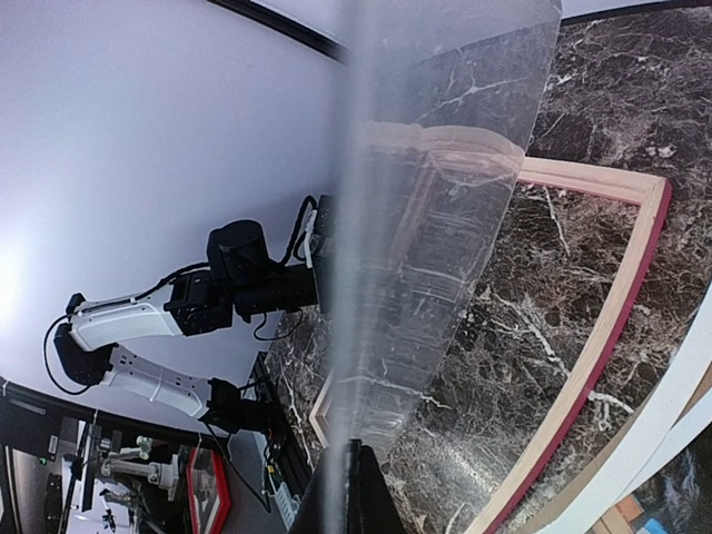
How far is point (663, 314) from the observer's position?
20.3 centimetres

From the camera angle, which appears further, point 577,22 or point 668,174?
point 577,22

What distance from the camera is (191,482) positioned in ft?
3.58

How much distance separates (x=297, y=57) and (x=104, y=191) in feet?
1.66

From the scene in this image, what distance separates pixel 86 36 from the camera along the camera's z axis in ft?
1.84

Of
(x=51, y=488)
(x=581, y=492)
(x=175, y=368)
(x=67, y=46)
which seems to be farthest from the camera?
(x=51, y=488)

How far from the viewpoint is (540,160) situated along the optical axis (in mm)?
338

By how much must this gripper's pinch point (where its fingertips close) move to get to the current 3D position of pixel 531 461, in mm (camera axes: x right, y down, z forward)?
(147, 102, 158)

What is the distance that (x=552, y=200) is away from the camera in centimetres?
32.1

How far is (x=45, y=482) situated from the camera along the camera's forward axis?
9.967 feet

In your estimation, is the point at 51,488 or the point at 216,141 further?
the point at 51,488

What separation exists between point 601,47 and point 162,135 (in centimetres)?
75.8

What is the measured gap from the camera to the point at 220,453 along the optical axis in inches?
36.12

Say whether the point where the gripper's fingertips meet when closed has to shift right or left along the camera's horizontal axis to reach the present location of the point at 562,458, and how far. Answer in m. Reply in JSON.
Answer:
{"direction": "right", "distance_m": 0.166}

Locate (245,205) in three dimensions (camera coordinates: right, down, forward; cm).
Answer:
(-21.7, -13.5, 79.5)

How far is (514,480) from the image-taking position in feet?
0.85

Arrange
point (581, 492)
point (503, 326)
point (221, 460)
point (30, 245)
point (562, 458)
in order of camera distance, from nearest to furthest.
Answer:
point (581, 492), point (562, 458), point (503, 326), point (30, 245), point (221, 460)

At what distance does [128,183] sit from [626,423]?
857 millimetres

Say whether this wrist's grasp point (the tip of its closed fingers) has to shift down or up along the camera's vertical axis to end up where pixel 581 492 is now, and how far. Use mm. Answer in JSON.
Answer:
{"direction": "down", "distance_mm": 112}

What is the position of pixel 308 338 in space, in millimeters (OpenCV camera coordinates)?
(-68, 130, 688)

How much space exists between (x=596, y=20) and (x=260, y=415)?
81.9cm

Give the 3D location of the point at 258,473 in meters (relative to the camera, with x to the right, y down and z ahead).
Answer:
(-0.178, 0.420, 0.688)

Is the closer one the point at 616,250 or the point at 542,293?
the point at 616,250

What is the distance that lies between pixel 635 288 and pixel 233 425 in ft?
2.16

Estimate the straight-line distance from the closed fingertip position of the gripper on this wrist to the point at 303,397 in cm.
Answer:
57.2

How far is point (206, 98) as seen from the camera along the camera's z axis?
2.311ft

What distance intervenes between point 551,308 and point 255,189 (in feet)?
2.16
